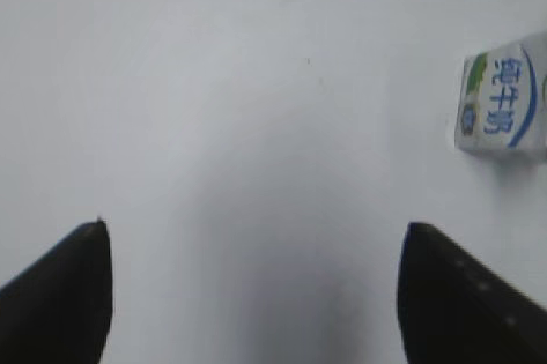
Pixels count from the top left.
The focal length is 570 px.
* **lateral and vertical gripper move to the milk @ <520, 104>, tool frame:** 15 cm right / 3 cm down.
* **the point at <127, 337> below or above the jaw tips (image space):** Below.
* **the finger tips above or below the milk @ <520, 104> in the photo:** Below.
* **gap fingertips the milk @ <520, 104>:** 24 cm.
